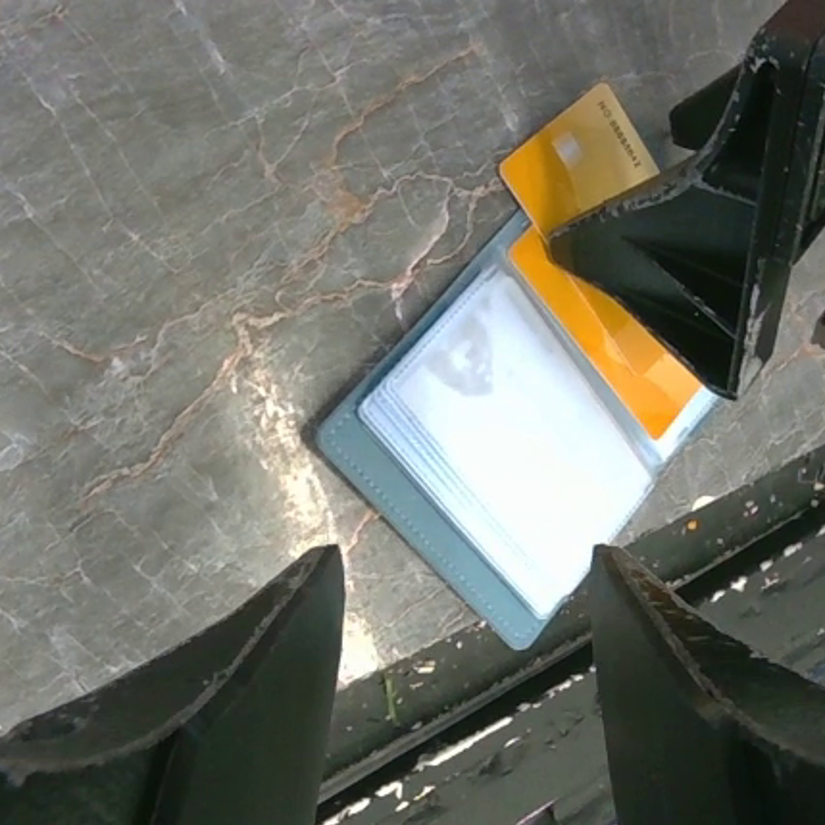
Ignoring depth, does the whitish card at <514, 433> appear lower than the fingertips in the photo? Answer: No.
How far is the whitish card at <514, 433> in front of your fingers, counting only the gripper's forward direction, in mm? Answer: 96 mm.
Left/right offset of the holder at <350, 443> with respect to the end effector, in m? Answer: Left by 0.034 m.
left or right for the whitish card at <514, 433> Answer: Right.
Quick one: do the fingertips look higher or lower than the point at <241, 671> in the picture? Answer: Higher.
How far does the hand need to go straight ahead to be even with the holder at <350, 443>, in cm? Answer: 7.7 cm.
